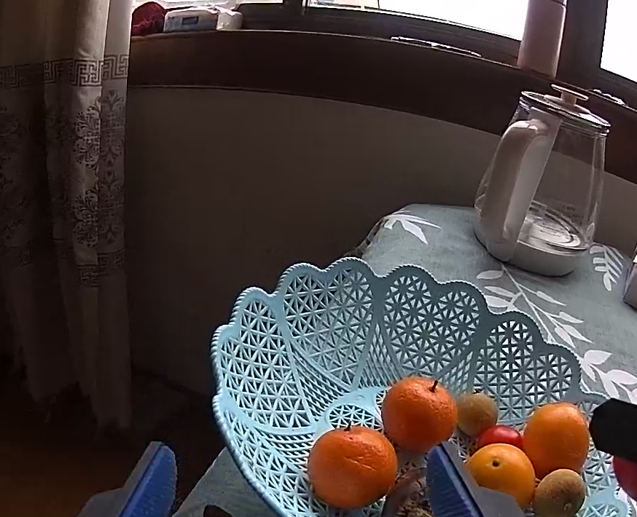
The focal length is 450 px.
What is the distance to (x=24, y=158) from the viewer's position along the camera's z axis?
78.2 cm

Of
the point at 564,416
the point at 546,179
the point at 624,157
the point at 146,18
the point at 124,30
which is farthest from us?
the point at 146,18

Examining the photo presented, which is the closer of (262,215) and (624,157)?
(624,157)

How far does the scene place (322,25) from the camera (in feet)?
2.606

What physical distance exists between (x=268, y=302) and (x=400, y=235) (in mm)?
259

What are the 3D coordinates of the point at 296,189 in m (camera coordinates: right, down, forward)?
(-0.037, -0.124, 0.798)

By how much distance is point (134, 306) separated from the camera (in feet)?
3.421

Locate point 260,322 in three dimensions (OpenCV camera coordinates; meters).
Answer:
(-0.030, 0.033, 0.229)

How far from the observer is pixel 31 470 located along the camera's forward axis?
2.801 feet

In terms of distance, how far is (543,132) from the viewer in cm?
40.0

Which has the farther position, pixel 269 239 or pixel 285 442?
pixel 269 239

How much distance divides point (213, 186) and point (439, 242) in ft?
1.721

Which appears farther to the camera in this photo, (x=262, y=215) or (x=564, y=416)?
(x=262, y=215)

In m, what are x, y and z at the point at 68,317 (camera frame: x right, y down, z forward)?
(-0.563, 0.115, 0.897)

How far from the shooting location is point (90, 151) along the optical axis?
74.5 cm

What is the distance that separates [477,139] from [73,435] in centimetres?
113.6

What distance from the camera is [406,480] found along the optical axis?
15.5 cm

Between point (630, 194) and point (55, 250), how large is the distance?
3.744 feet

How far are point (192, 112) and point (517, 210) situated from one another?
621 millimetres

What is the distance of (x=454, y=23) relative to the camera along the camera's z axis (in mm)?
736

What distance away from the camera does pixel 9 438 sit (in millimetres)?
919

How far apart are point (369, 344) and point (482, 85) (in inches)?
20.84

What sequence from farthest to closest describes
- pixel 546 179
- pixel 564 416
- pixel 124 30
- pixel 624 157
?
pixel 124 30, pixel 624 157, pixel 546 179, pixel 564 416
